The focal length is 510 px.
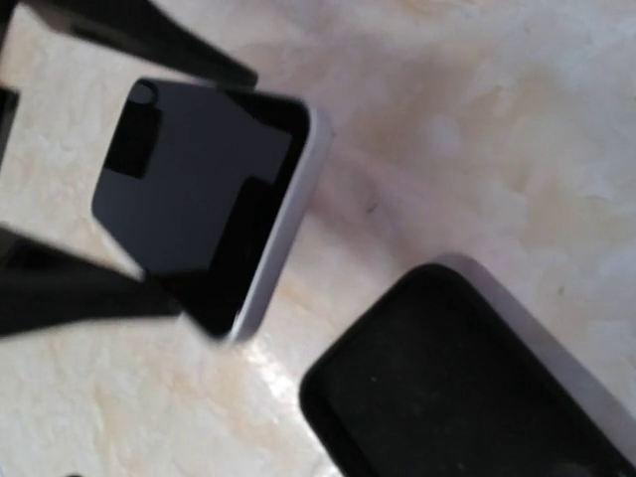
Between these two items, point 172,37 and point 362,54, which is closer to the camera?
point 172,37

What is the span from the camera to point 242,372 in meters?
0.209

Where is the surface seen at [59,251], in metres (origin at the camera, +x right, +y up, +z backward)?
(-0.090, -0.005, -0.168)

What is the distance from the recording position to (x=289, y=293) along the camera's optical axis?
0.203 m

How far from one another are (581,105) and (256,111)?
107 mm

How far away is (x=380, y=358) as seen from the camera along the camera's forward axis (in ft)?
0.570

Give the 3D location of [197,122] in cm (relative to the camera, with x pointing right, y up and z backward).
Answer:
(-4.0, 4.0, -17.2)

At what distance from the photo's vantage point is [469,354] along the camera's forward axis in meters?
0.158

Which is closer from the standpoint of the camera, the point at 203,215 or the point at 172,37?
the point at 172,37

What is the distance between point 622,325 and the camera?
0.139 metres

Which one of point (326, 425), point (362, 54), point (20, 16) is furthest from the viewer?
point (20, 16)

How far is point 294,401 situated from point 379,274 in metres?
0.061

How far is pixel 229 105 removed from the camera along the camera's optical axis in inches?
6.27

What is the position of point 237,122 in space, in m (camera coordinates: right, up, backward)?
(-0.023, 0.036, -0.153)

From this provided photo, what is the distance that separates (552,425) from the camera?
0.141 metres

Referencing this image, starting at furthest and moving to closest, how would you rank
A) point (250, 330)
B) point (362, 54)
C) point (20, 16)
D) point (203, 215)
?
point (20, 16) → point (362, 54) → point (203, 215) → point (250, 330)

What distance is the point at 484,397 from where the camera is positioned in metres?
0.153

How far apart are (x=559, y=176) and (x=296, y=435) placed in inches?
5.35

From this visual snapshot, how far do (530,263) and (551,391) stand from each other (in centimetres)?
4.1

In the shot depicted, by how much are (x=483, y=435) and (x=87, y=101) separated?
294mm

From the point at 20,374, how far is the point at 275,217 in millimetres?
270

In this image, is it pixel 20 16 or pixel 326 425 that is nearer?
pixel 326 425

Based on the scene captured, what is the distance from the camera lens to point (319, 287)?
19.6 centimetres
